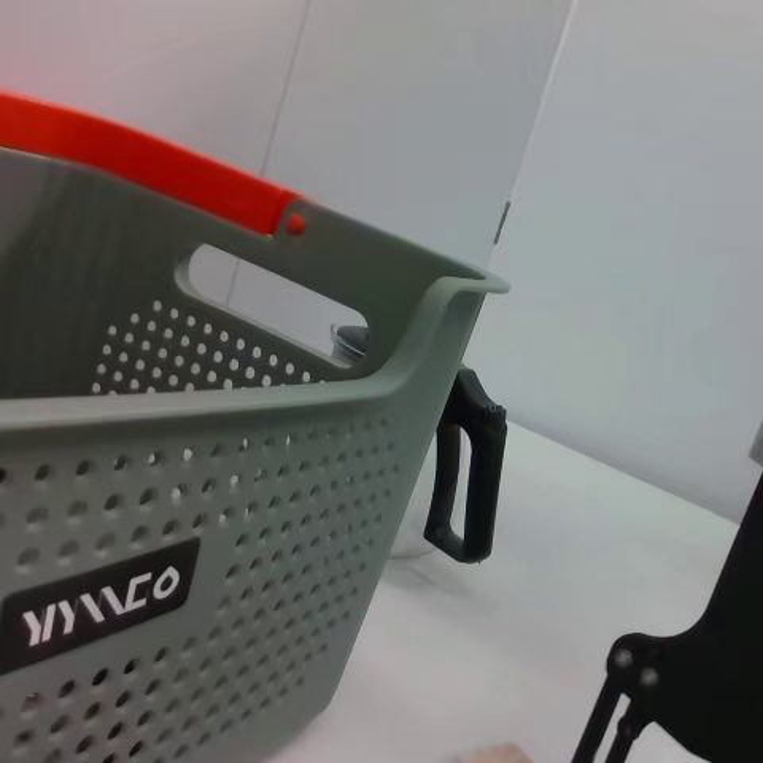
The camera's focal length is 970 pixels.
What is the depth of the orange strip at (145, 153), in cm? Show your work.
Real span ≈ 2.3 cm
Opposite edges: (136, 181), (152, 135)
Apparent span = sqrt((152 - 136)^2 + (181 - 135)^2) = 49 px
Depth = focal length * real span / apparent span = 970 * 2.3 / 49 = 45.5 cm
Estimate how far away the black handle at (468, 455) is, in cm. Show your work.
Real span ≈ 10.3 cm
Opposite edges: (455, 558), (478, 379)
Apparent span = sqrt((478 - 455)^2 + (558 - 379)^2) = 180 px
Depth = focal length * real span / apparent span = 970 * 10.3 / 180 = 55.5 cm
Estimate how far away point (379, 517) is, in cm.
35.7
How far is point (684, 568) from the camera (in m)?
0.73
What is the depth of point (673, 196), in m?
0.92
